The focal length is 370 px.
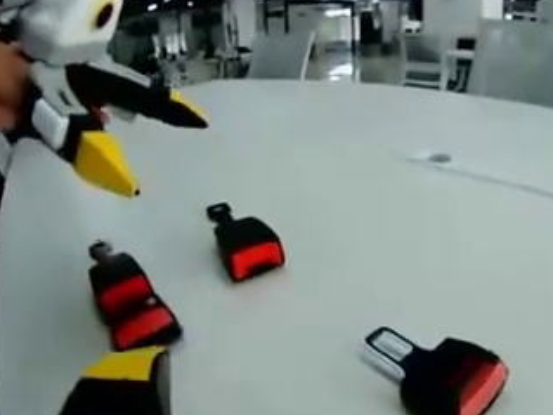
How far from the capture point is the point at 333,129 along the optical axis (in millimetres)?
721

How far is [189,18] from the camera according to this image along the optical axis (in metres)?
5.853

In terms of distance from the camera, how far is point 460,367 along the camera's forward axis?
0.534 feet

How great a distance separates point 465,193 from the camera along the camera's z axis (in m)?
0.403

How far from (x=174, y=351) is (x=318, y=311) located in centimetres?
11.2

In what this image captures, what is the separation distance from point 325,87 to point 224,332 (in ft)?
3.643

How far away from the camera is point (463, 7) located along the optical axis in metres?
3.949

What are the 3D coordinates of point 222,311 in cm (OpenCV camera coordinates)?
(-4.5, 8.1, 28.0)

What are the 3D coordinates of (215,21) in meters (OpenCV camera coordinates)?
(-1.238, -3.264, 5.949)

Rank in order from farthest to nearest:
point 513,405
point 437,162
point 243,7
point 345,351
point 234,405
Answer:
point 243,7 > point 437,162 > point 345,351 > point 234,405 > point 513,405

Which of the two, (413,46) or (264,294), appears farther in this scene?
(413,46)

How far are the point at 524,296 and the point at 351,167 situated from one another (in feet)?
1.079

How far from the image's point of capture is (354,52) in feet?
18.171

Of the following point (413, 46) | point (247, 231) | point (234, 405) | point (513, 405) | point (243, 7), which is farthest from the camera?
point (243, 7)

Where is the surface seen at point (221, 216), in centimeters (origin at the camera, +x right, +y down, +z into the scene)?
(-6.3, 1.0, 41.3)

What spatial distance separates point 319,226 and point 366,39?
19.958ft

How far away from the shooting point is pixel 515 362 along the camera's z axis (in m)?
0.183

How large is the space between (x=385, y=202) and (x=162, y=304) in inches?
10.72

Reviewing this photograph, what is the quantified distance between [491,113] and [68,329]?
2.977 ft

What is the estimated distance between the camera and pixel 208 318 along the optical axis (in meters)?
0.275

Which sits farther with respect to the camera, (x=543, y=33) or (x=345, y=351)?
(x=543, y=33)

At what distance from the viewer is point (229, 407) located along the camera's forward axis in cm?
19.8

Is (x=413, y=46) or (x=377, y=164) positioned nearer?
(x=377, y=164)
